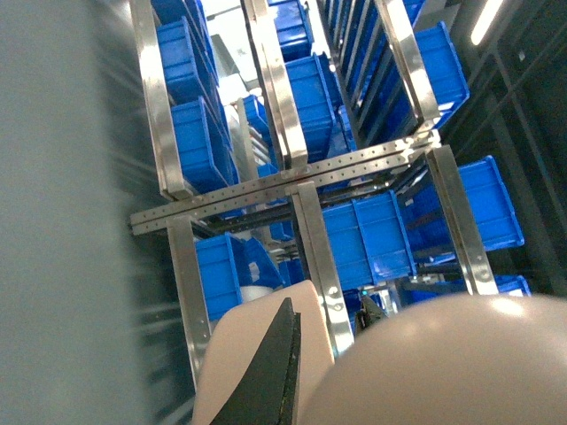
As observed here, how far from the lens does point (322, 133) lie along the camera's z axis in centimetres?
154.6

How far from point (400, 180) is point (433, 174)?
306mm

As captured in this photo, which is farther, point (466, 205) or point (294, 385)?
point (466, 205)

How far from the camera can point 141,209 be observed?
191.9 cm

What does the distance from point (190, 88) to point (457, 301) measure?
179.2cm

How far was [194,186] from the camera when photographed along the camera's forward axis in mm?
1695

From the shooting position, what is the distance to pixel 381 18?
1.500m

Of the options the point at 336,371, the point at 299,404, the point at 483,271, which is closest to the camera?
the point at 336,371

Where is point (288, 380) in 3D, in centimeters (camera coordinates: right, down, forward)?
(-0.1, 3.2, 7.1)

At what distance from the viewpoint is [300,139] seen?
4.771ft

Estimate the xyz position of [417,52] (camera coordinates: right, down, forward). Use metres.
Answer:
(0.515, -0.692, 1.441)

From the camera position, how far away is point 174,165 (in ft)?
4.989

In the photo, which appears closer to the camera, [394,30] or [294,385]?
[294,385]

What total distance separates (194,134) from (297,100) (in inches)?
18.74

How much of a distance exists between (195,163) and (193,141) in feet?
0.343

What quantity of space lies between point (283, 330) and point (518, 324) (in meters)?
0.049

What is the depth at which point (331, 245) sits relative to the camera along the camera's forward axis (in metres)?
1.434

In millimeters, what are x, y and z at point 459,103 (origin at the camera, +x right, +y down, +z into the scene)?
(694, -491, 1461)

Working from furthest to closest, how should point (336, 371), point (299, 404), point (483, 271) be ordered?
1. point (483, 271)
2. point (299, 404)
3. point (336, 371)

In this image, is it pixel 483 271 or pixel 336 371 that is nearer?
pixel 336 371

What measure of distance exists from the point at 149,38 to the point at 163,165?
63.1cm

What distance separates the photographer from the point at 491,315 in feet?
0.200

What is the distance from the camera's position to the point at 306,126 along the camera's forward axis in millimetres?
1491
